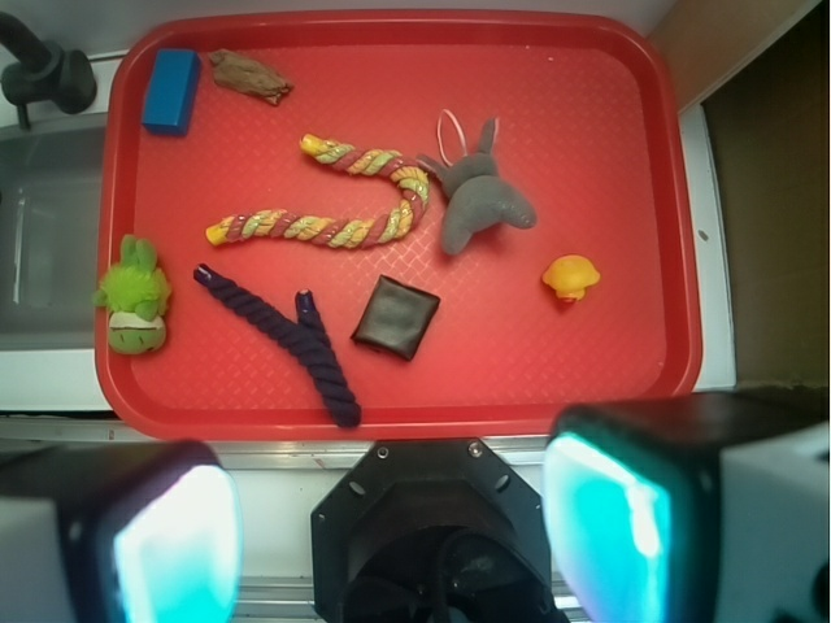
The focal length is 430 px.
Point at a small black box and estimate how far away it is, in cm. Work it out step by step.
Pixel: (395, 317)
Opposite edges: (382, 348), (410, 287)
Apparent span = √((410 − 382)² + (348 − 287)²) = 67 px
Physical span ≈ 4.6 cm
Distance = focal length × physical span / apparent span = 430 × 4.6 / 67 = 29.5 cm
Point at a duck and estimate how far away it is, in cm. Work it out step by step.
Pixel: (570, 278)
Opposite edges: (555, 293), (589, 259)
Apparent span = √((589 − 555)² + (293 − 259)²) = 48 px
Physical span ≈ 3.4 cm
Distance = focal length × physical span / apparent span = 430 × 3.4 / 48 = 30.5 cm
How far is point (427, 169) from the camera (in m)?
0.308
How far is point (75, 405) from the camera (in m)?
0.309
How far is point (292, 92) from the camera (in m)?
0.323
